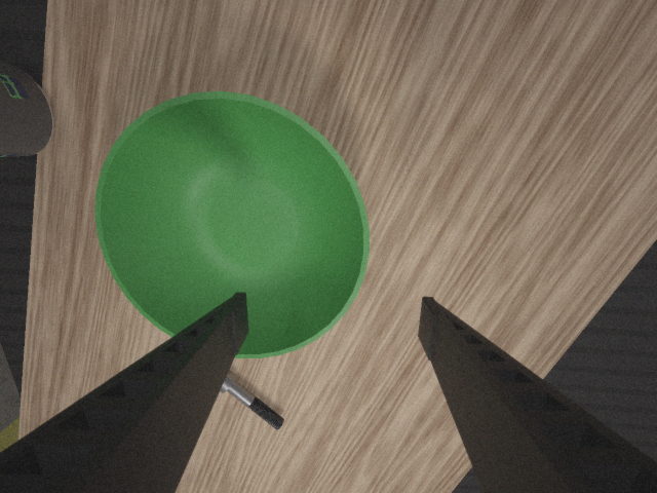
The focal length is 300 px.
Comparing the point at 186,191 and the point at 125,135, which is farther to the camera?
the point at 186,191

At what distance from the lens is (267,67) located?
0.172 metres

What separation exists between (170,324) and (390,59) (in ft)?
0.655

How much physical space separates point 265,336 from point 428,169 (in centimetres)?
14.5

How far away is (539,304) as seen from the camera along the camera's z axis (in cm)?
20.9

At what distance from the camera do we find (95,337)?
0.239m

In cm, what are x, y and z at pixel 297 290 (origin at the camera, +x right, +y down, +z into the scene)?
(-2.1, 2.9, 20.0)

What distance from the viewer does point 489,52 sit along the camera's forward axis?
0.164 m

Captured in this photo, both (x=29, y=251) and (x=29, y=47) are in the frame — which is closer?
(x=29, y=47)

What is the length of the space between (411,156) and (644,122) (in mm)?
130

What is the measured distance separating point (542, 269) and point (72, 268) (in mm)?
333

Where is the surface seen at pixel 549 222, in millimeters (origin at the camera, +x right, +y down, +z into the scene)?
(141, -15, 191)

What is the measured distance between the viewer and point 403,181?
188mm

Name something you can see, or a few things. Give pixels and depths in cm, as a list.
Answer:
- bolt (252, 401): 23.7 cm
- bowl (232, 219): 19.7 cm

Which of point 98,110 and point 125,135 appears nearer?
point 125,135

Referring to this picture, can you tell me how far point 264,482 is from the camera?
0.282 metres

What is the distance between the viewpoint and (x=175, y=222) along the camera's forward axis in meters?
0.192

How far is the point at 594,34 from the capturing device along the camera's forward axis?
15.8cm
